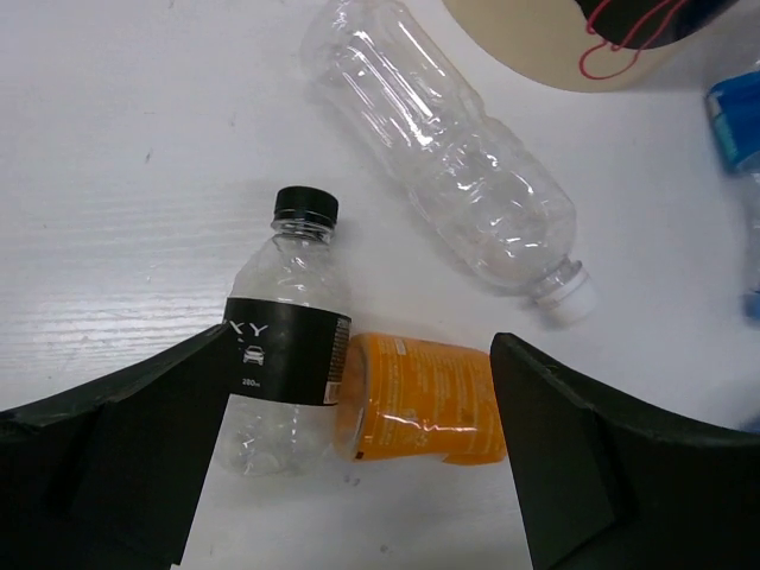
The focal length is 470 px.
What distance along the pointing axis separates the jaws from the orange bottle at (416, 397), in cm?
Answer: 1.1 centimetres
Is the orange bottle at (416, 397) on the gripper's right or left side?
Answer: Right
